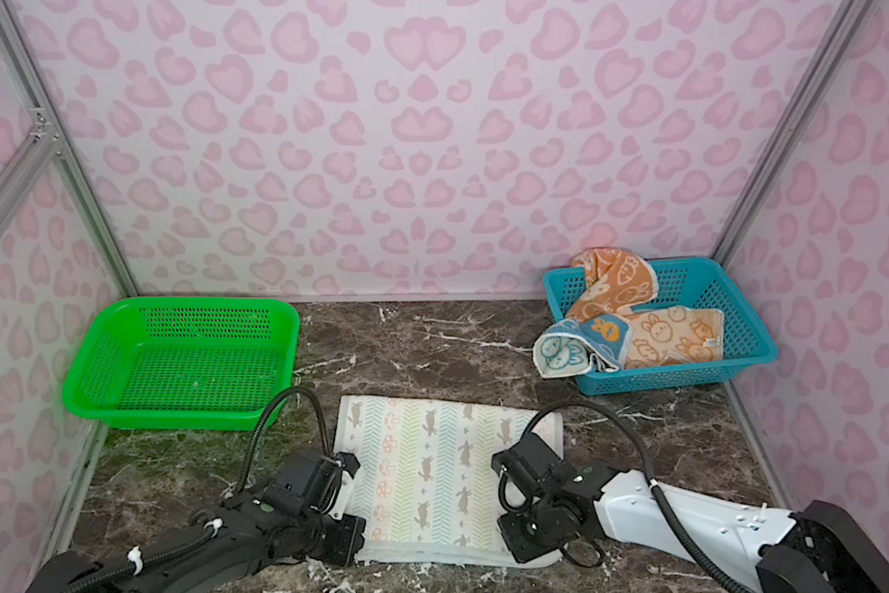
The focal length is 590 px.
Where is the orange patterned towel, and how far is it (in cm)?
(609, 286), 111.7 cm
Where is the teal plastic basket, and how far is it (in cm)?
(709, 282), 115.2 cm
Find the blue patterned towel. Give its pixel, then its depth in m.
(567, 347), 1.000 m
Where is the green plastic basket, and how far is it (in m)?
(166, 364), 1.118 m
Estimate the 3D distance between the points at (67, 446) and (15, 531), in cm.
17.8
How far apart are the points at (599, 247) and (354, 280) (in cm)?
49.2
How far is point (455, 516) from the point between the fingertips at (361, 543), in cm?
15.5
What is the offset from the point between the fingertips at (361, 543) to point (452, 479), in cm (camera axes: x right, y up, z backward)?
14.4, 7.6, -8.5
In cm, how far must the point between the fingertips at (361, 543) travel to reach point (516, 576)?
23.3
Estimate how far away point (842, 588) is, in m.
0.474
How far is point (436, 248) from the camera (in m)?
1.172
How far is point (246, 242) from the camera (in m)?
1.159
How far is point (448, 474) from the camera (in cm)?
96.5
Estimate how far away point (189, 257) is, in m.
1.182
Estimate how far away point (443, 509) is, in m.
0.929
